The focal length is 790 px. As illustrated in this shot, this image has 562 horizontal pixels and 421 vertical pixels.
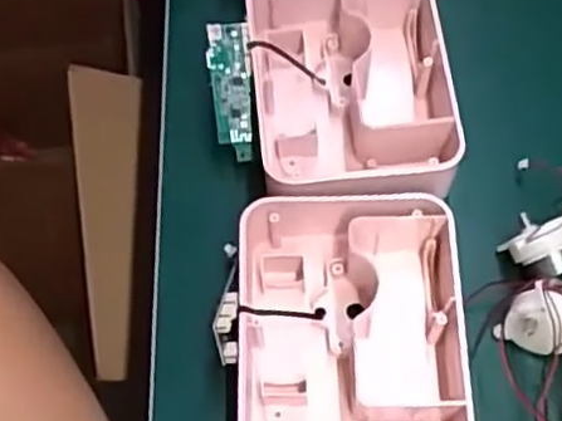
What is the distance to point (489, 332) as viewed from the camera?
1.261 feet

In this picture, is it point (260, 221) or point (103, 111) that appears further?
point (103, 111)

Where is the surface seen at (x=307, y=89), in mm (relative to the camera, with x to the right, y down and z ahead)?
(15, -64, 442)

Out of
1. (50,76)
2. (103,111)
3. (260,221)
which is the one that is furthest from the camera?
(50,76)

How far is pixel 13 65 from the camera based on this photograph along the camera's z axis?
1069mm

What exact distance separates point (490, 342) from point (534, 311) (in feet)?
0.122

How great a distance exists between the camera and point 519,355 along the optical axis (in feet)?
1.238

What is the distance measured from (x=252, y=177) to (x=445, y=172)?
106 mm

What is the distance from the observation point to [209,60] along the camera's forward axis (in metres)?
0.425

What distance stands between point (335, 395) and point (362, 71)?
168 millimetres

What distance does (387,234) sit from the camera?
37.3 cm

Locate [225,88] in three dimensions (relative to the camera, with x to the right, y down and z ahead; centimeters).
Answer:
(-2.8, -6.2, 42.1)

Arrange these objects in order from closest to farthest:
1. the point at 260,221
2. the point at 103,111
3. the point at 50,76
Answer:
the point at 260,221
the point at 103,111
the point at 50,76

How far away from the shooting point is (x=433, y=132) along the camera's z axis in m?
0.393

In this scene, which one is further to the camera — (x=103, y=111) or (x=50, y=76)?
(x=50, y=76)

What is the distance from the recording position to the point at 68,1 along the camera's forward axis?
99.9 cm

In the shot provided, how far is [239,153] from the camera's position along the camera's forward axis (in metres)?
0.421

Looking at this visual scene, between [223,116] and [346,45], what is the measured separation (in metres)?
0.081

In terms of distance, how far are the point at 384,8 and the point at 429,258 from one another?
0.149 m

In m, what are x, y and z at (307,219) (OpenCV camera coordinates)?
(0.013, 0.005, 0.385)

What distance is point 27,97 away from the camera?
3.606ft

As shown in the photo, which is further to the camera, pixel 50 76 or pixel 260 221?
pixel 50 76

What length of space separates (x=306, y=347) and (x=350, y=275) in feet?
0.140
